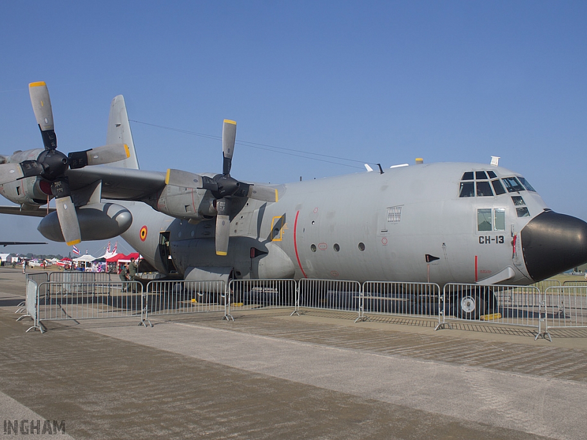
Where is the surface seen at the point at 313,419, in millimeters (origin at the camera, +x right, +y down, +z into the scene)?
(187, 1882, 4795)

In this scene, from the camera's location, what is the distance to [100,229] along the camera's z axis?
15.0 metres

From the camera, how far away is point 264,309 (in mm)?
15670

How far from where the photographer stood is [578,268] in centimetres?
7043

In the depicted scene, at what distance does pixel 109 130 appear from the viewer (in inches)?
923

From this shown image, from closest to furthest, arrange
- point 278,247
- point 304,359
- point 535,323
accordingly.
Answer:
1. point 304,359
2. point 535,323
3. point 278,247

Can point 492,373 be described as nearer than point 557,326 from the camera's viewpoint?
Yes

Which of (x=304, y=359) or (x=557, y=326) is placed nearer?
(x=304, y=359)

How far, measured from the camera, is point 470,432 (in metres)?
4.48

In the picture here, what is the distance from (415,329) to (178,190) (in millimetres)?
8868

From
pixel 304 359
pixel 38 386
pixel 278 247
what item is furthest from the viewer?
pixel 278 247

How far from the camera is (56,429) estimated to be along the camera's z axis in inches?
172

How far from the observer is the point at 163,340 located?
30.6 ft

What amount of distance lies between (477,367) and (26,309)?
441 inches

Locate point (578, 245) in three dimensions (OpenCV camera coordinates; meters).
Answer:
(5.90, 0.53, 10.58)

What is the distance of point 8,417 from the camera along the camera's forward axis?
467 cm

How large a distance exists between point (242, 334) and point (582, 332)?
7.38 metres

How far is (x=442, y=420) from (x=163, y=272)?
1787 centimetres

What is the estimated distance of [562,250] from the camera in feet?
35.0

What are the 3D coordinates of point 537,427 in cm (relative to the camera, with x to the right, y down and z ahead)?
(221, 189, 465)

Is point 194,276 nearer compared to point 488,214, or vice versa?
point 488,214

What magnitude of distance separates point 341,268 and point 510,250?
4661 millimetres

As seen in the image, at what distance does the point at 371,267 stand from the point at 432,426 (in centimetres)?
893
